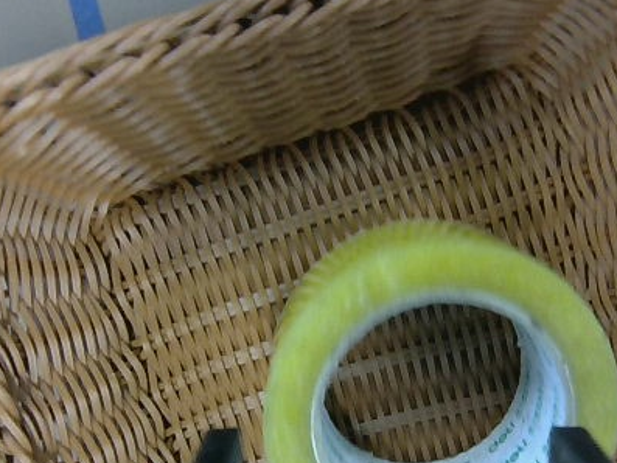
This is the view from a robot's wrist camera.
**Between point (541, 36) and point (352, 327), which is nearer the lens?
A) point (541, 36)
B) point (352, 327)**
B)

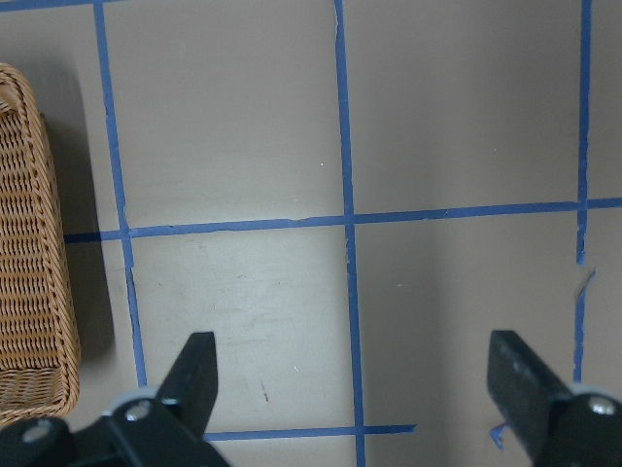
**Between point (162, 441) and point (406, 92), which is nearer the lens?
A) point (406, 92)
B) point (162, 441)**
B)

